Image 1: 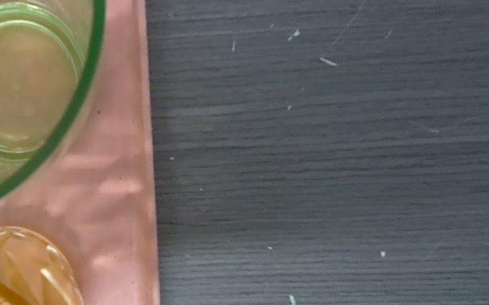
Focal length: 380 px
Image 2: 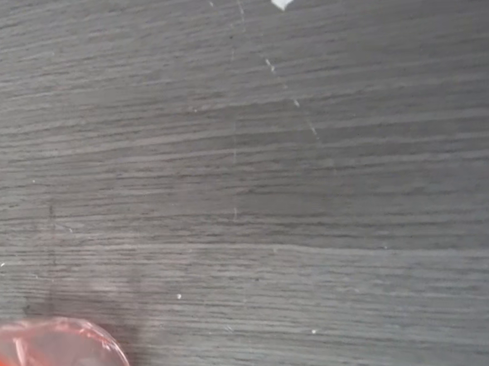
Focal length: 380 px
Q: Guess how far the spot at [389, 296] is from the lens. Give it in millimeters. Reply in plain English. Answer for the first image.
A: 193 millimeters, roughly.
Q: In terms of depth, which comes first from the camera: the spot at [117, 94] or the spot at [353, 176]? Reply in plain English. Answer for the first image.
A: Looks like the spot at [117, 94].
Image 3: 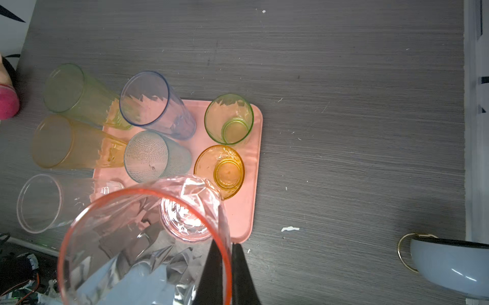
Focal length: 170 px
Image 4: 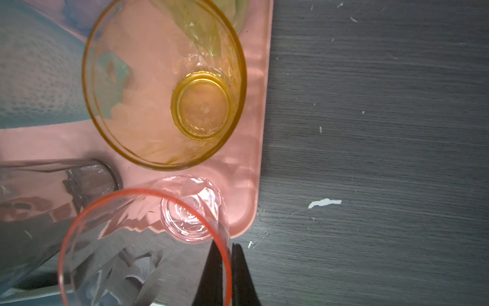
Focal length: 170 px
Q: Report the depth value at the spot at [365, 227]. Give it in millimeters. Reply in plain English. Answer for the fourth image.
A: About 179 millimeters.
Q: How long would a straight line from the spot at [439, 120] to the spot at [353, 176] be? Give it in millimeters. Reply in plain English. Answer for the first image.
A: About 41 millimeters, straight-line.
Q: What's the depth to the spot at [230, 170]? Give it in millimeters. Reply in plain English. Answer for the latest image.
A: Somewhere near 179 millimeters.
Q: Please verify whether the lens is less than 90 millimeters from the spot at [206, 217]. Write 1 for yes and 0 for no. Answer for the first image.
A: 0
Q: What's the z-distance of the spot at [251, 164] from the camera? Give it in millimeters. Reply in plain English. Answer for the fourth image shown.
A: Depth: 176 millimeters.
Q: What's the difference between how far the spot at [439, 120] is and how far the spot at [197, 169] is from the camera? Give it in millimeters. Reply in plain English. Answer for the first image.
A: Depth difference is 30 millimeters.
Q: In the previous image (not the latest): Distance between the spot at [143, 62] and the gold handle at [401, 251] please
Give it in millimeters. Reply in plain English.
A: About 661 millimeters.
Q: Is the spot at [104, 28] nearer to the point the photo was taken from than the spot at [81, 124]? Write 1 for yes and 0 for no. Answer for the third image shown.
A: 0
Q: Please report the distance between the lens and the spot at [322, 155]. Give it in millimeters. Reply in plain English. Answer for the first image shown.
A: About 184 millimeters from the camera.
